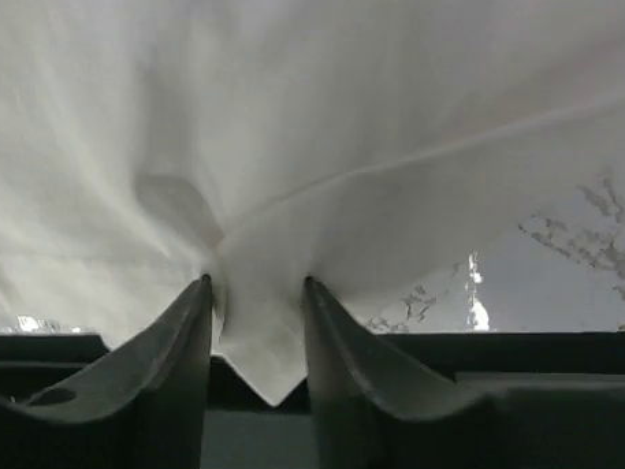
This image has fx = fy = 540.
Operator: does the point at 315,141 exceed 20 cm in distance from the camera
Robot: No
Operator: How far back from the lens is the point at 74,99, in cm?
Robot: About 12.6 cm
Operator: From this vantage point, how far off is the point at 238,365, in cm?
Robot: About 17.0 cm
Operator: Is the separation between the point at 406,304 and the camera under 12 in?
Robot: Yes
